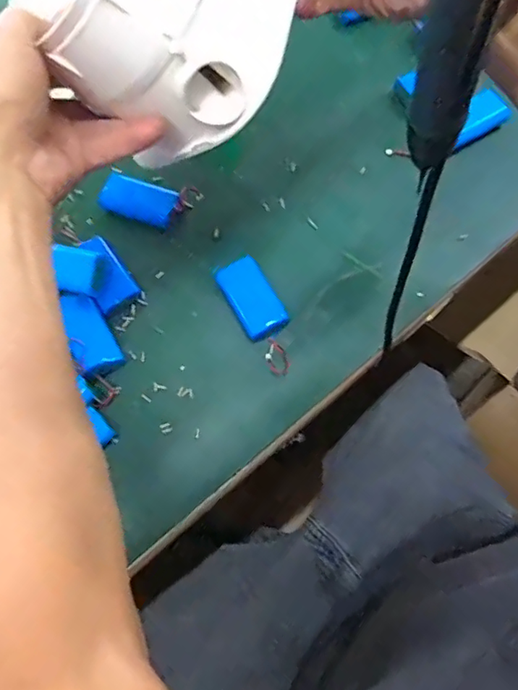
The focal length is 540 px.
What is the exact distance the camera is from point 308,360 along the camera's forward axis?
0.46 metres

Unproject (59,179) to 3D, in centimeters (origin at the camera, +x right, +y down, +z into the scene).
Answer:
(-10.4, -8.7, 28.1)

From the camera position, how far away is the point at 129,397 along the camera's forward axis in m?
0.44

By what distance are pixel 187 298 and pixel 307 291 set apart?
0.11m

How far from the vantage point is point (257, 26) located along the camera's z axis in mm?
299

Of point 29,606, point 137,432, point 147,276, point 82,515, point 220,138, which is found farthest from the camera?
point 147,276

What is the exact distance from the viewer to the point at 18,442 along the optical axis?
0.23m

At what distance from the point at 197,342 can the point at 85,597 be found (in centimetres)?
26.1

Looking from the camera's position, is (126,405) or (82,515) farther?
(126,405)

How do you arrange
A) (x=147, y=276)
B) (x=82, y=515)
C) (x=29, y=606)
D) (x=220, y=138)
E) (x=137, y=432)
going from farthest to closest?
(x=147, y=276) → (x=137, y=432) → (x=220, y=138) → (x=82, y=515) → (x=29, y=606)

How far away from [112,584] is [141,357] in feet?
0.77

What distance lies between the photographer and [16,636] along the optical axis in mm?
207

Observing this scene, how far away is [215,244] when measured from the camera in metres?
0.49

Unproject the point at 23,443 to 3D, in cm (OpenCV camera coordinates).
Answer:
(-10.2, 4.3, 23.3)

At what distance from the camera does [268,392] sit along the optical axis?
44.3 centimetres

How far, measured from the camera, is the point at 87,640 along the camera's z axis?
0.709 feet

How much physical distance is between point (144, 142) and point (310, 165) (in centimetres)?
24.5

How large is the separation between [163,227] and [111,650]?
1.153 ft

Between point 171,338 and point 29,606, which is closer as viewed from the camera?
point 29,606

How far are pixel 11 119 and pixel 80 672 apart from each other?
24.0 centimetres

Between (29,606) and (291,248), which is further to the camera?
(291,248)

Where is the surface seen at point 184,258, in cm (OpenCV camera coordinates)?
(-6.8, -7.8, 48.7)

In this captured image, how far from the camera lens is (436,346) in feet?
2.66
